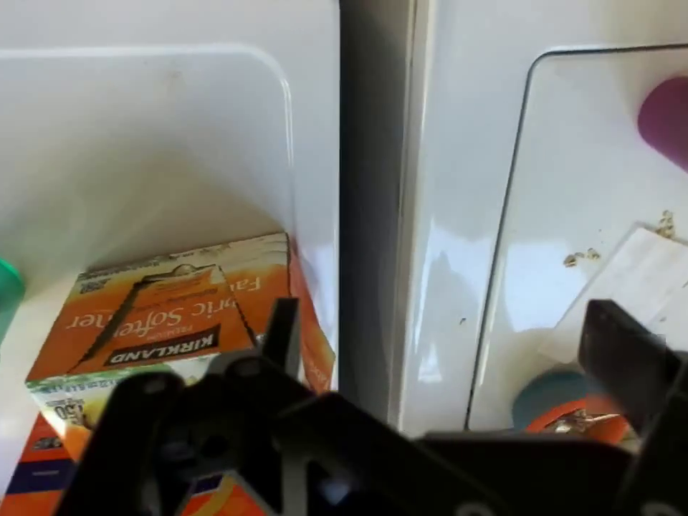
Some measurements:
### For the purple cup near <676, 121> and the washing machine near <565, 165>, which is farther from the camera?
The washing machine.

### Which is farther away in this picture, the surface at <507, 213> or the surface at <653, 347>?
The surface at <507, 213>.

### Depth estimate for the surface at <51, 118>, please.
About 369 mm.

### Tell me the distance between the washing machine near <565, 165> and the purple cup near <676, 121>.
About 88 mm.

### Report the depth value at the surface at <479, 36>.
About 383 mm.

### What's the camera depth reading for the surface at <497, 135>?
About 430 mm.

### I want the one farther from the camera, the surface at <244, 373> or the surface at <261, 226>.
The surface at <261, 226>.

